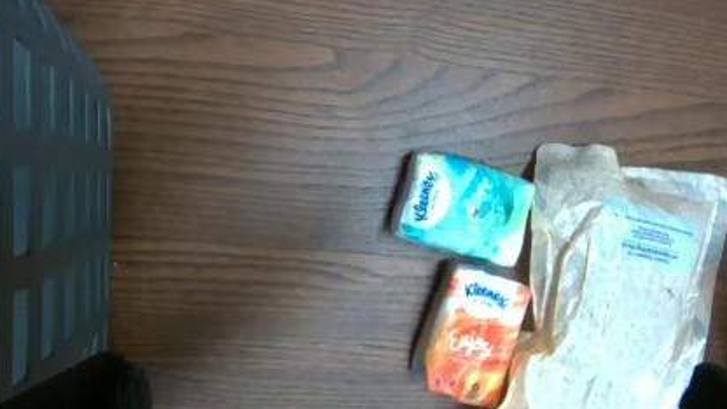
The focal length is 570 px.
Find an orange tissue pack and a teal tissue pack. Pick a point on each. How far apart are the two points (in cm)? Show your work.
Orange tissue pack: pixel (470, 331), depth ≈ 33.2 cm
Teal tissue pack: pixel (463, 205), depth ≈ 32.7 cm
Difference in the image plane ≈ 7.4 cm
Depth difference = 33.2 − 32.7 = 0.5 cm
Distance = √(difference in the image plane² + depth difference²) = √(7.4² + 0.5²) = 7.4 cm
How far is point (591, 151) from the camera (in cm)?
35.5
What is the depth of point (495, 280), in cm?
33.5
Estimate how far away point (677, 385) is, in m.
0.359
